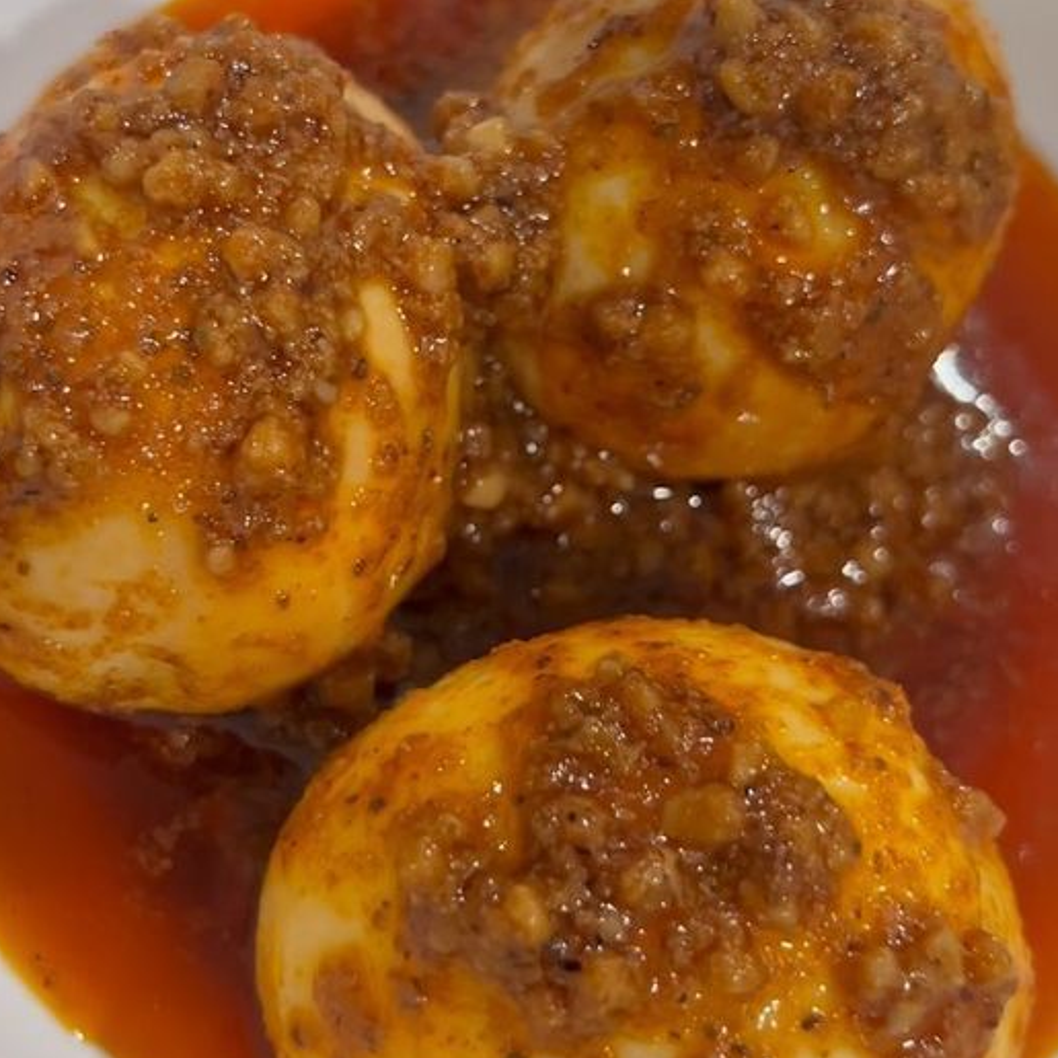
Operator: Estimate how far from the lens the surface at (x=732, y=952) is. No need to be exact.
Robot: 19 centimetres.
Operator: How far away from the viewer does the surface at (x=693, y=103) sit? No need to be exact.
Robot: 22 centimetres.
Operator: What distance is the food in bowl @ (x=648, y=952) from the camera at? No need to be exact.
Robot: 19 centimetres.
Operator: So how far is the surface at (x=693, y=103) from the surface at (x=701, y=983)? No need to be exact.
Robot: 7 centimetres.
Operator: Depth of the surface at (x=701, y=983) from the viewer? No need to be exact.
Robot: 19 centimetres.
